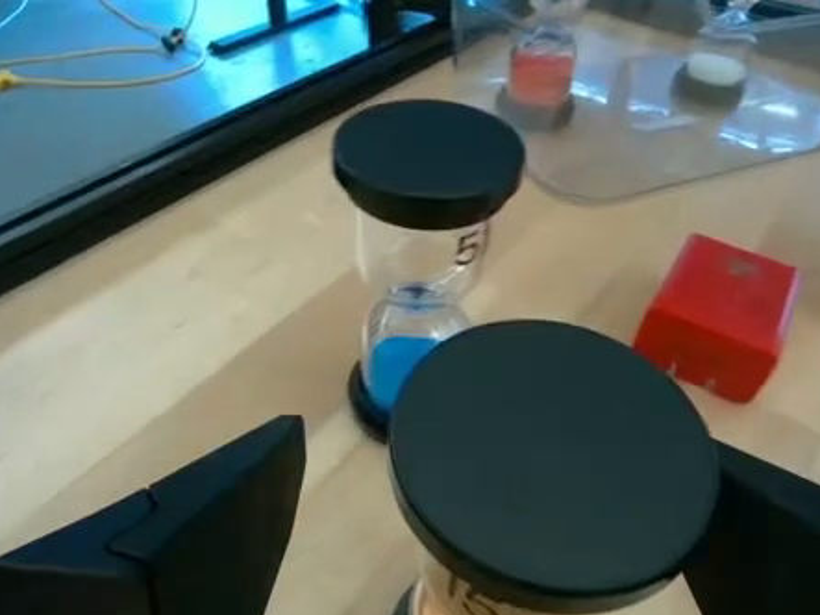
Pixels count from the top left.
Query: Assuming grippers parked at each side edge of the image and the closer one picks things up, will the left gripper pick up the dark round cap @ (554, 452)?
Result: no
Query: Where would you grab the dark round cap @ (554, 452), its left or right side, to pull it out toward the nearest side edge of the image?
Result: right
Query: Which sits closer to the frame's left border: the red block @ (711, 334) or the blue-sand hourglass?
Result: the blue-sand hourglass
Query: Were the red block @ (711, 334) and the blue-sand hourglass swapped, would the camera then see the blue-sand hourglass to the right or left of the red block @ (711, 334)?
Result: right
